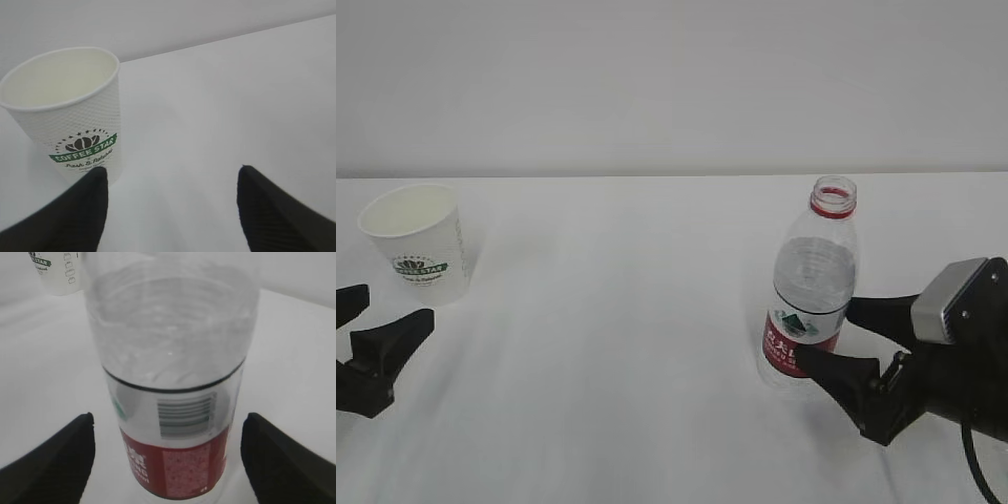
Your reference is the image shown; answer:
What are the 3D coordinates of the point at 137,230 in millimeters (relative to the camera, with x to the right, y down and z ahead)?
(-30, 102, 238)

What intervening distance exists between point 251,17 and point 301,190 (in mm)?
449

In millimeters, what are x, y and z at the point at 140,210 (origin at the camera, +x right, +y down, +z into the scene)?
(-29, 90, 253)

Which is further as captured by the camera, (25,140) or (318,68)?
(318,68)

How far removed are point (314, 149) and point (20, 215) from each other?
34.3cm

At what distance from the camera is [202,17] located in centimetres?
55.0

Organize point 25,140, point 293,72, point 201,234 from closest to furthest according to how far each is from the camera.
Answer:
point 201,234 < point 25,140 < point 293,72

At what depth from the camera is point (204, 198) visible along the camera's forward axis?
267 mm

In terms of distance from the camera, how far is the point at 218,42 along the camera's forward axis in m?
0.57

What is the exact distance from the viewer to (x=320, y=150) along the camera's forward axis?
0.33 meters

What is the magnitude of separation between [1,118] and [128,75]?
0.643 feet

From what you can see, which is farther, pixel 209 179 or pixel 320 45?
pixel 320 45

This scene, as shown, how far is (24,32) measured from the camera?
0.43 m

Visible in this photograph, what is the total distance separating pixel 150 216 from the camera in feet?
0.82

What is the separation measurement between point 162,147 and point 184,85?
5.59 inches

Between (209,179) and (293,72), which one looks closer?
(209,179)

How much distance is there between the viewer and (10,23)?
0.41 metres

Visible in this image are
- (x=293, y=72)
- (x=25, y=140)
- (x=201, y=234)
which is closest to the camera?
(x=201, y=234)

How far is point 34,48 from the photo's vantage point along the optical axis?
1.486ft

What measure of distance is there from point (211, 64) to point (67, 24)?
264 millimetres

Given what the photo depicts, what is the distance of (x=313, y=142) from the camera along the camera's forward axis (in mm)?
337

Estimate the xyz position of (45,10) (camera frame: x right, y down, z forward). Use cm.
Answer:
(-20.2, -17.6, 41.9)

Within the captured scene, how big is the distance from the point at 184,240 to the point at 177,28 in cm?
42.9
